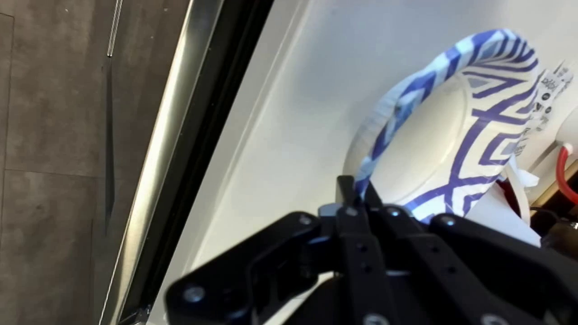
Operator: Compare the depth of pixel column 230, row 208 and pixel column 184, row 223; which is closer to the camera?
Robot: pixel column 230, row 208
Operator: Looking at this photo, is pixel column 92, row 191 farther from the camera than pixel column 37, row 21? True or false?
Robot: true
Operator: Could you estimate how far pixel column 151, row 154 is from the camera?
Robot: about 23.2 cm
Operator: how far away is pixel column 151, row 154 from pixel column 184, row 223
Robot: about 6.7 cm
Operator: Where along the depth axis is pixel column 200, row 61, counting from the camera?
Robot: about 19.5 cm
